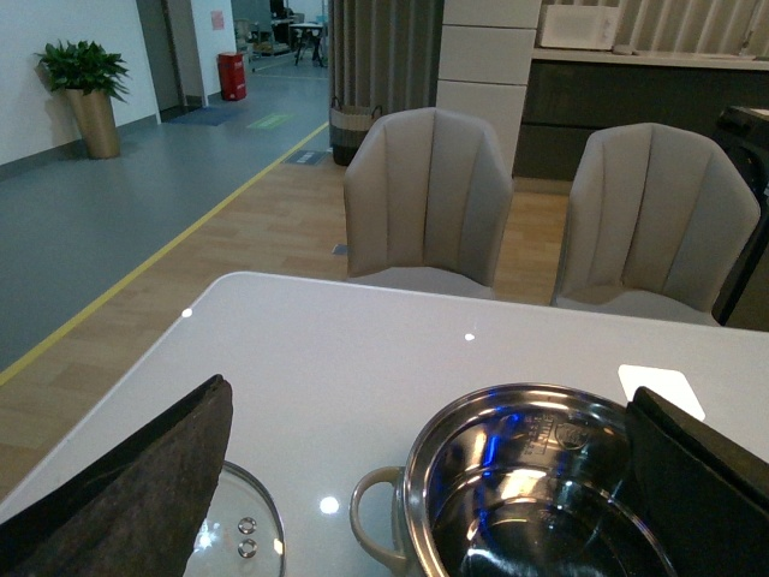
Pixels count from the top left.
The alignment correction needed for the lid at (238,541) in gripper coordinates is 5.5 in to the left and 13.4 in down.
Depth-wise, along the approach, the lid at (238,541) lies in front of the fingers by 7.3 in.
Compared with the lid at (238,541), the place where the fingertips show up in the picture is higher.
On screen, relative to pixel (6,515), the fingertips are higher.
